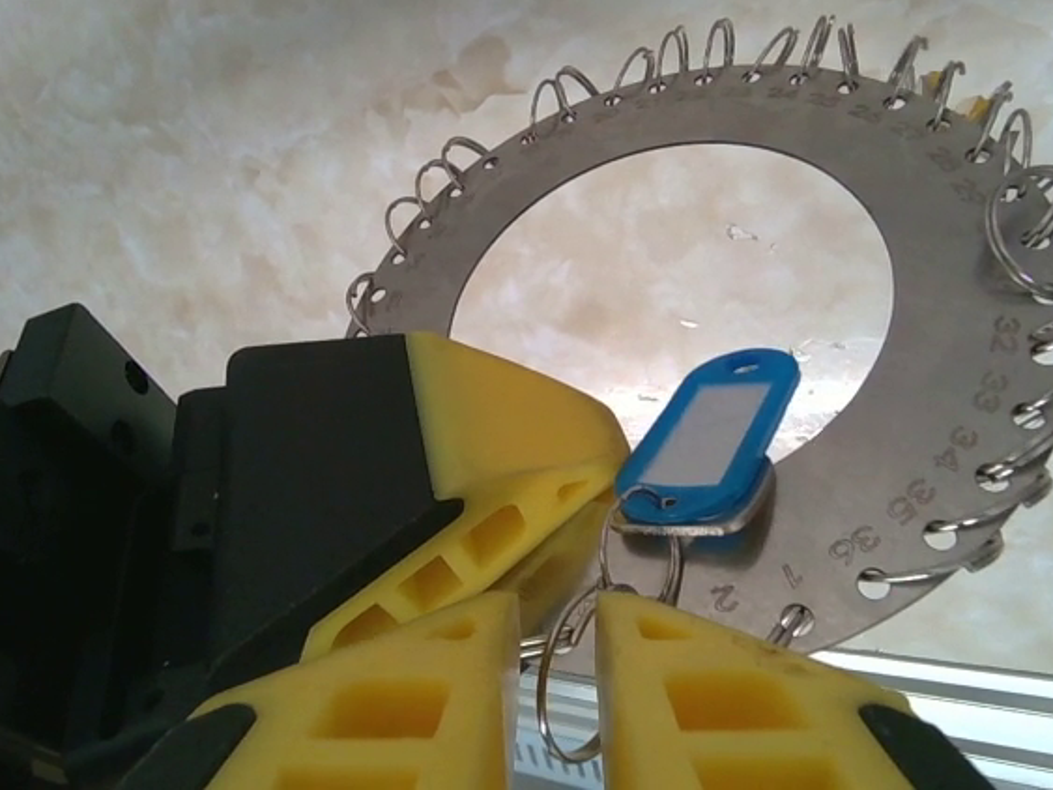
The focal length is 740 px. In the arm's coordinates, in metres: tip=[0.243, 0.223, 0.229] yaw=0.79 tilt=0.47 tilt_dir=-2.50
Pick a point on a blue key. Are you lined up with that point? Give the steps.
Blue key: pixel (713, 435)
Going straight down, the gripper lands at: (818, 245)
Error right in the picture ≈ 0.009 m (as if seen from straight overhead; perspective puts the point's pixel left of the landing spot)
Error up in the picture ≈ 0.011 m (as if seen from straight overhead; perspective puts the point's pixel below the landing spot)
Picture right, in the arm's axes = (cos(yaw), sin(yaw)) = (cos(0.79), sin(0.79)) = (0.704, 0.710)
Picture up, in the arm's axes = (-sin(yaw), cos(yaw)) = (-0.710, 0.704)
Move = error right × picture right + error up × picture up = 0.009 × (0.704, 0.710) + 0.011 × (-0.710, 0.704) = (-0.001, 0.014) m
Goal = tip + move = (0.243, 0.223) + (-0.001, 0.014) = (0.242, 0.237) m
Length of the move = √((-0.001)² + 0.014²) = 0.014 m
Lined up (within 0.02 m)? 0.014 < 0.02, so yes
